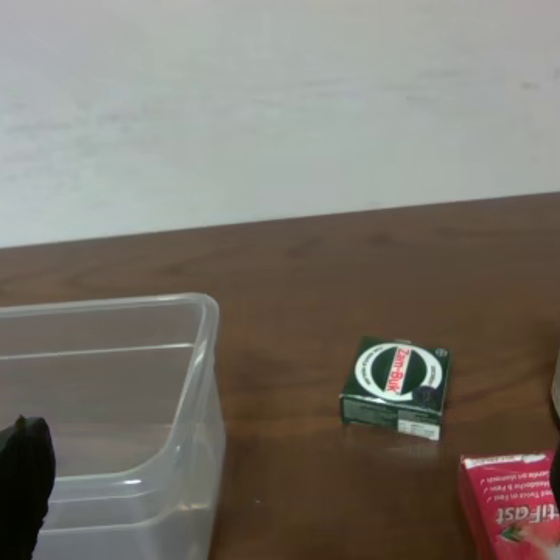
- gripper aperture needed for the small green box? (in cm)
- ~6.0 cm
